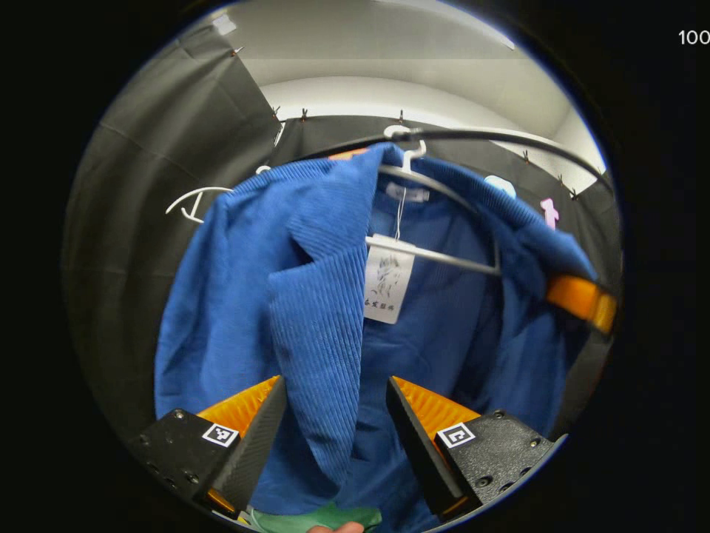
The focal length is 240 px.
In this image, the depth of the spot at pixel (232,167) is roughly 78.2 cm.
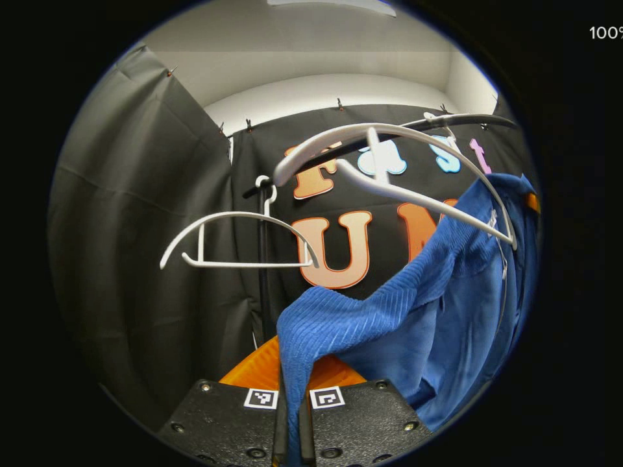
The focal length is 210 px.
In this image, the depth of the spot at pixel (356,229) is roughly 82.7 cm.
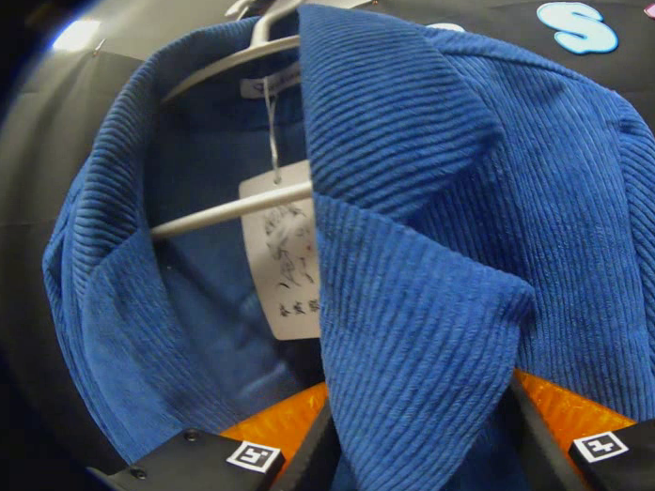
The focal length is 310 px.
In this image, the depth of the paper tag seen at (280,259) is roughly 15.1 cm.
